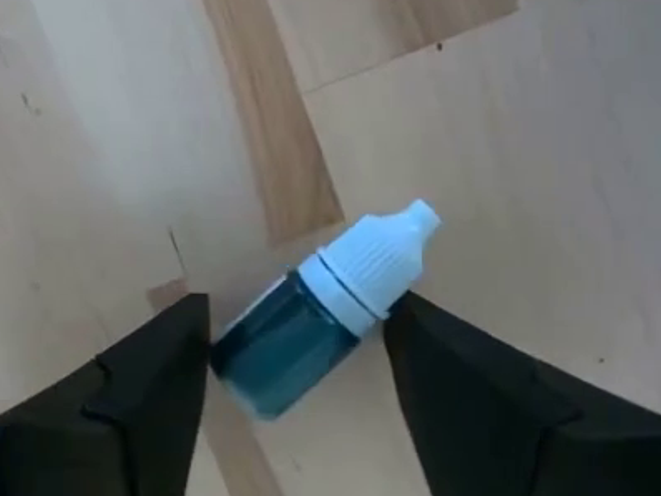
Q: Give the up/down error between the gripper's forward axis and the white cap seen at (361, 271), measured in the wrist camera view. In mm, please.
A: 18 mm up
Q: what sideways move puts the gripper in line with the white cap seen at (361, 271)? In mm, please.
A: 8 mm right
